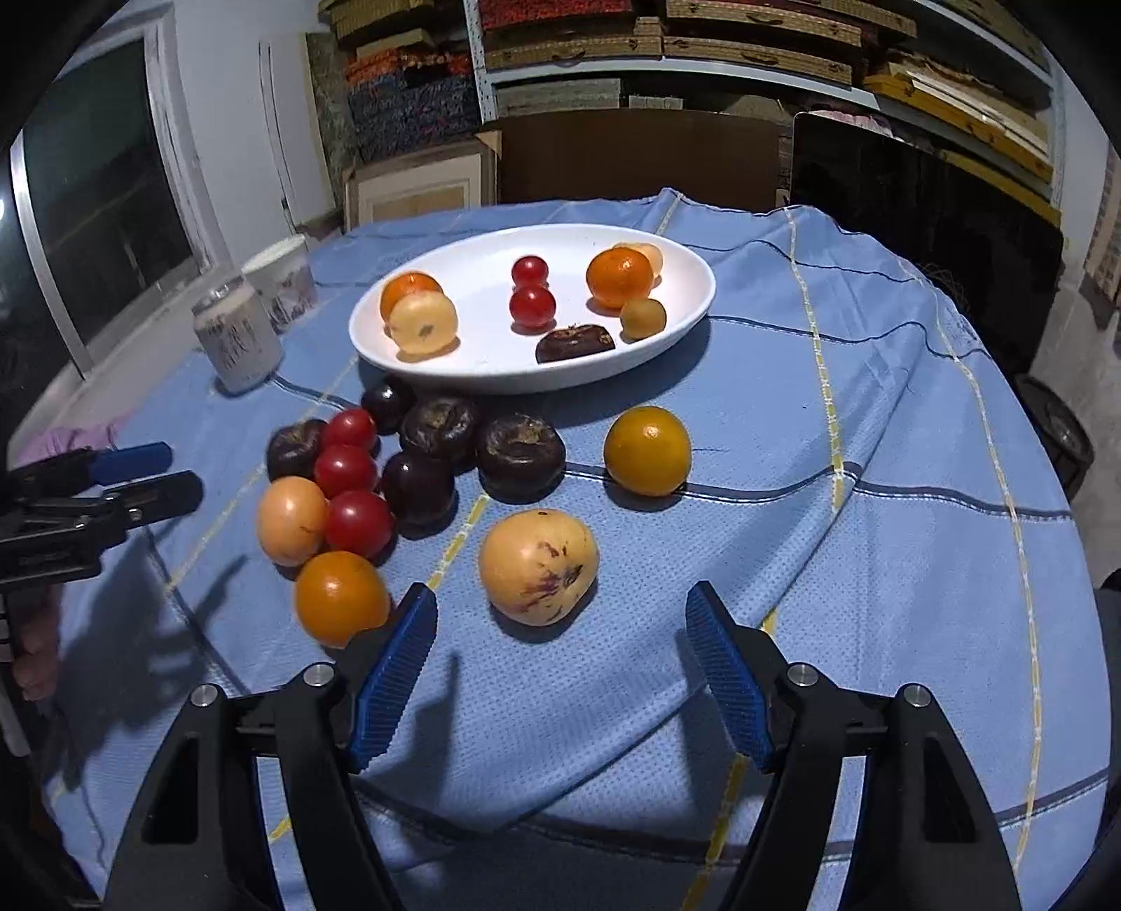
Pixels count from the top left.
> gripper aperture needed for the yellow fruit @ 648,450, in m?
0.035m
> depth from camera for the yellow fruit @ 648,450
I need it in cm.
16.6cm
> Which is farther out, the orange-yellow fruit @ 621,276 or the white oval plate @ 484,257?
the white oval plate
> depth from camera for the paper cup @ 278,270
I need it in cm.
30.7cm
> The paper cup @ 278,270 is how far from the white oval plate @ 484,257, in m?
0.202m
